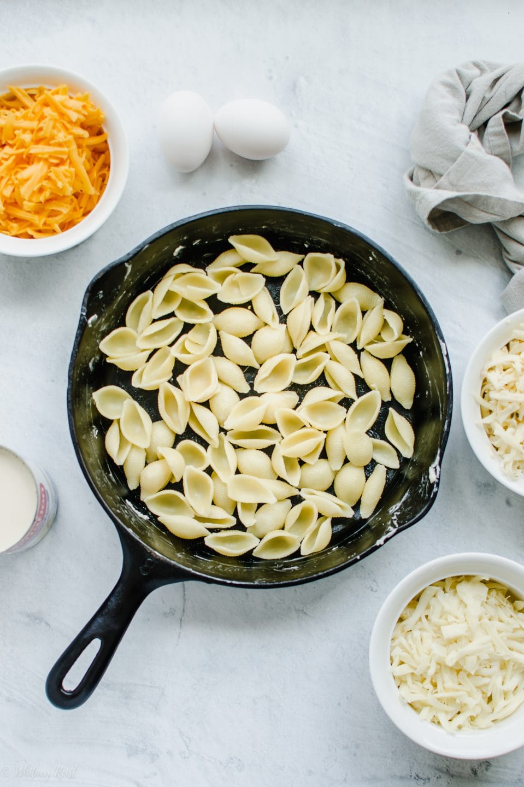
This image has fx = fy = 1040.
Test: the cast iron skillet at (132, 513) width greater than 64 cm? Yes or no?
No.
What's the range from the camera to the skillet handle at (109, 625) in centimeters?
68.5 cm.
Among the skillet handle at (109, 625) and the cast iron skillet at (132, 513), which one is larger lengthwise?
The cast iron skillet.
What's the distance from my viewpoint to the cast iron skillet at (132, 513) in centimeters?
74.3 cm.
